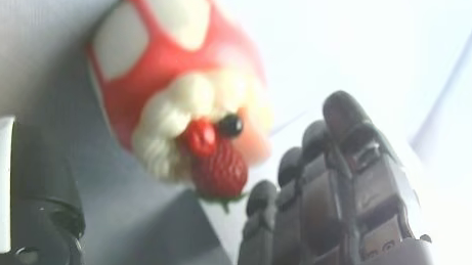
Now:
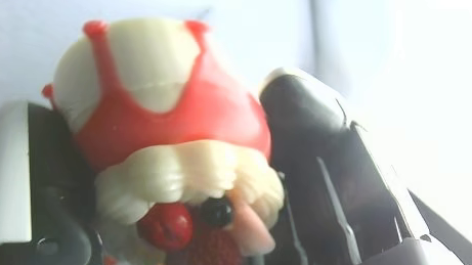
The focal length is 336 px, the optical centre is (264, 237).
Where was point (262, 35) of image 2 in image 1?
[387, 112]
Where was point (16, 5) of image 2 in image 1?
hidden
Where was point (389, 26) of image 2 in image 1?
out of view
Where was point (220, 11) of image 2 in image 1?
[361, 91]
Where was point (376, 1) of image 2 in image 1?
out of view
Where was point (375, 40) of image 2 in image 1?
out of view
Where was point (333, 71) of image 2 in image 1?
[440, 151]
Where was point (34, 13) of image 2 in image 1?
hidden
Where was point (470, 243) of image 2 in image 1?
out of view
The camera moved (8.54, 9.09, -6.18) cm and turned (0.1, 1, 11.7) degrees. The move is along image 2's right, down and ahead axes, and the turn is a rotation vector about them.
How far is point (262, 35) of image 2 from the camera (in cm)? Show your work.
Match in image 1: (387, 112)
Lens distortion: small
With the camera's turn undone = (387, 112) rotated by (-0.1, -1, -11.7) degrees = (353, 92)
Disparity in x = 353 - 262 = 91 px
Pixels from centre = 353 - 264 = 89 px
Depth = (focal length * move right - pixels from centre * move ahead) / disparity = (336 * 8.54 - 89 * (-6.18)) / 91 = (2869.44 - (-550.02)) / 91 = 3419.46 / 91 = 37.6 cm
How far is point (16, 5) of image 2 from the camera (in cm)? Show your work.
Match in image 1: hidden, so can't triangulate
Estimated depth ~ 20.6 cm
